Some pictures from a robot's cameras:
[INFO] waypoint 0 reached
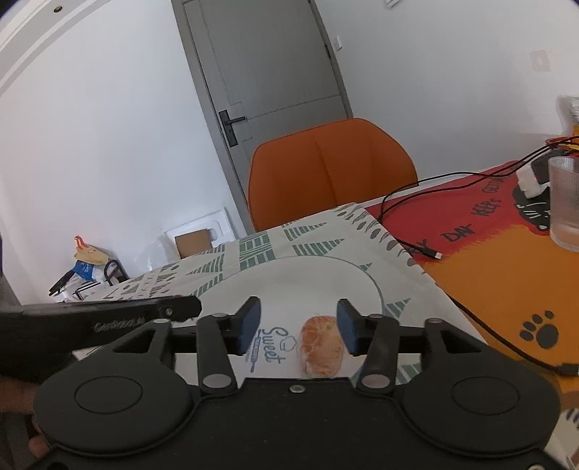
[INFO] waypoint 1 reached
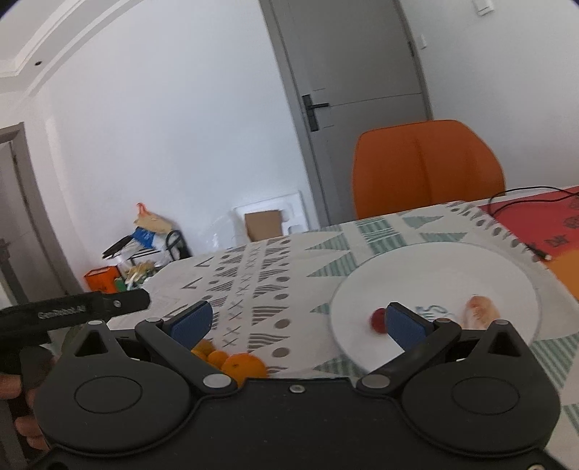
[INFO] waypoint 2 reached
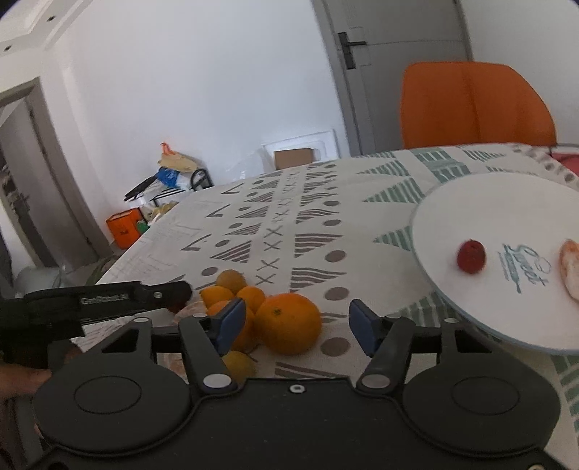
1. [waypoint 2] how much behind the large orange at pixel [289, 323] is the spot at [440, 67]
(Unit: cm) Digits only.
38.4
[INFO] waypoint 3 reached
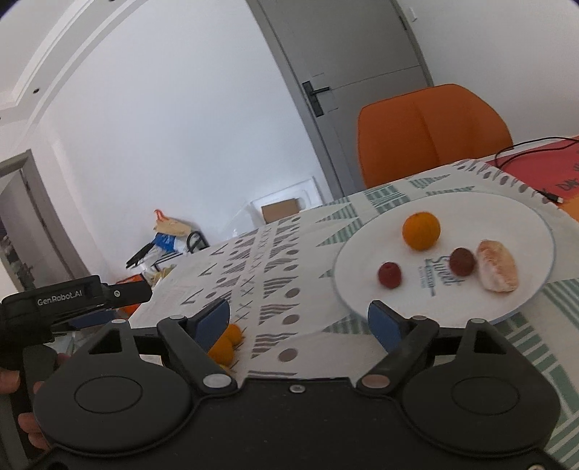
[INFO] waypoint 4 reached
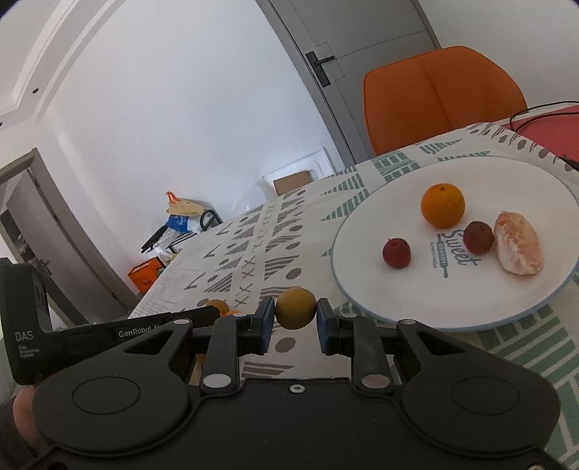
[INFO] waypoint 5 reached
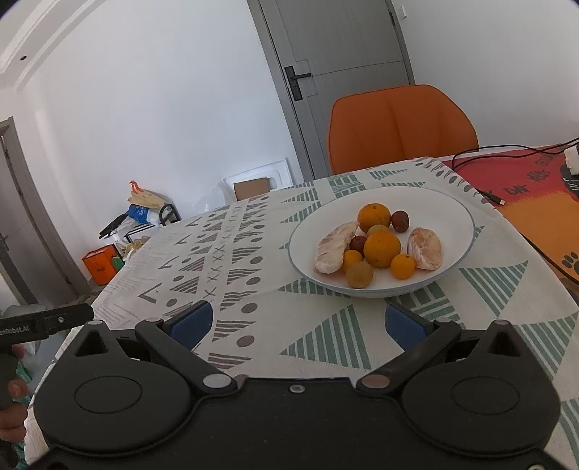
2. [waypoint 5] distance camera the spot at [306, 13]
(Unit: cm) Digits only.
124.4
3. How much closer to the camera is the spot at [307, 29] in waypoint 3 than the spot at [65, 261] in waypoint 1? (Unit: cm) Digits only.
59.5
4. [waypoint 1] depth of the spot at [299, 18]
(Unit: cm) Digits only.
126.9
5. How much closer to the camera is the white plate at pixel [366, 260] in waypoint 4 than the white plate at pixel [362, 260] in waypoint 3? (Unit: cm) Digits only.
4.8
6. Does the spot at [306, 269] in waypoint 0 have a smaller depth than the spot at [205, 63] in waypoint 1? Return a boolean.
true
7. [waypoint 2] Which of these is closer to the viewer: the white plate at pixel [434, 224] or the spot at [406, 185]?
white plate at pixel [434, 224]
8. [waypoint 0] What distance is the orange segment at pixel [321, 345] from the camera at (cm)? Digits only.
20.3
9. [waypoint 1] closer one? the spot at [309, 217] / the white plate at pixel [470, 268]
white plate at pixel [470, 268]
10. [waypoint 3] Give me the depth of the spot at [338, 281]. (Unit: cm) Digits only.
23.2
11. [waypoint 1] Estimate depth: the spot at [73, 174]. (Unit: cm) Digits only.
174.5
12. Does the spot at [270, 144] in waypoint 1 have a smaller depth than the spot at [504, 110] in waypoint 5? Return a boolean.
false
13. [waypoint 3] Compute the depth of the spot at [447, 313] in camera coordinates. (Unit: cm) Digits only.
18.4
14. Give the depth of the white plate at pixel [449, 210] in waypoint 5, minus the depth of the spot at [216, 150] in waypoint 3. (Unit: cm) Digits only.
-141.7
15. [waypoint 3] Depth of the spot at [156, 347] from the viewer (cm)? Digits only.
8.0
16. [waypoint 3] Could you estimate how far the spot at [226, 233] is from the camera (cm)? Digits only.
179.5
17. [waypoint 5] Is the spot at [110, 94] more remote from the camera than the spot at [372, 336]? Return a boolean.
true
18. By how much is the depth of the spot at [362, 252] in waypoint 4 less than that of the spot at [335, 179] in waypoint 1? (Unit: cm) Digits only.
145.7
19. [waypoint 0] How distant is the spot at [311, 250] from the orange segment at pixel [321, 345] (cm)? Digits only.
20.3
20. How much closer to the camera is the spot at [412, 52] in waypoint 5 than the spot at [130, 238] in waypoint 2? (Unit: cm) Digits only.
88.3
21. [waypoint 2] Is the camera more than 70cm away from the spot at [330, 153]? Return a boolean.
true
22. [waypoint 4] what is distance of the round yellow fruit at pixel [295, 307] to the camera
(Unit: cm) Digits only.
12.5
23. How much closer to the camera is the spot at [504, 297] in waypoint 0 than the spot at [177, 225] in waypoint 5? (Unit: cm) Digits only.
41.5
